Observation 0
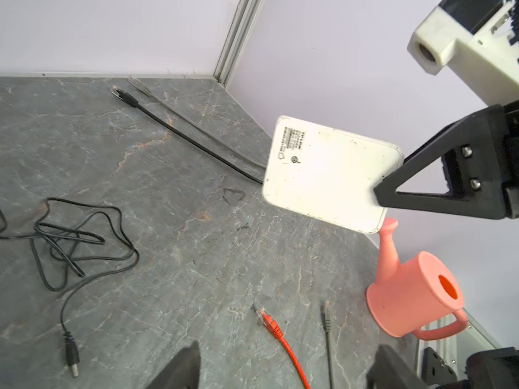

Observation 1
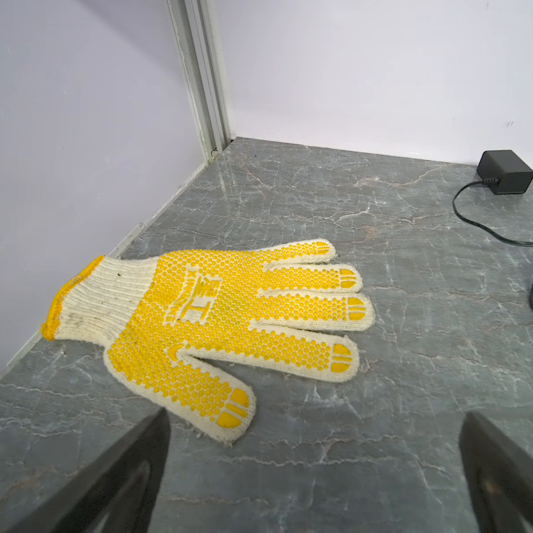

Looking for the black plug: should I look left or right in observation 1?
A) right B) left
A
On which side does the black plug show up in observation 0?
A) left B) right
A
